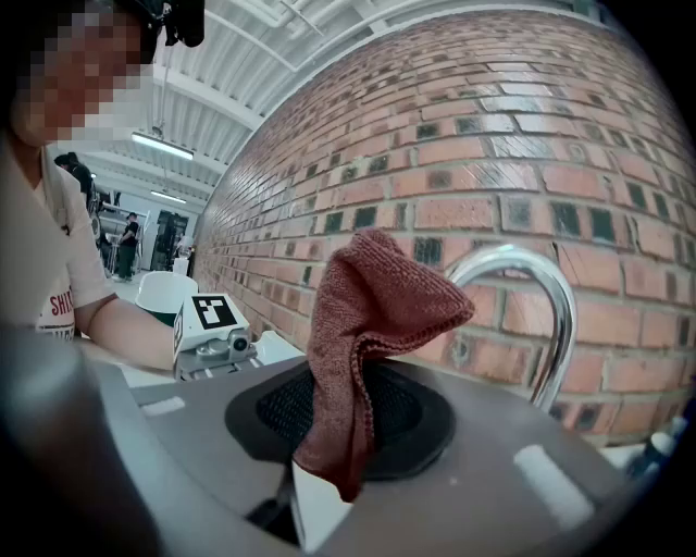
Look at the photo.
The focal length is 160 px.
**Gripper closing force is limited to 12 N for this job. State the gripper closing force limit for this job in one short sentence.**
The gripper closing force limit is 12 N.

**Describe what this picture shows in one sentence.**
A wide-angle view shows a reddish-brown cloth held up in front of a gripper, with a curved chrome faucet and a brick wall behind it and a person in a light T-shirt on the left.

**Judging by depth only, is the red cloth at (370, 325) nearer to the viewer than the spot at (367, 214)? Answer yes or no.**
yes

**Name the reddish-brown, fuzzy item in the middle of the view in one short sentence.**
It is a cloth.

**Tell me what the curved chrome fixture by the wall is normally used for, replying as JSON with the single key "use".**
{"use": "dispensing water"}

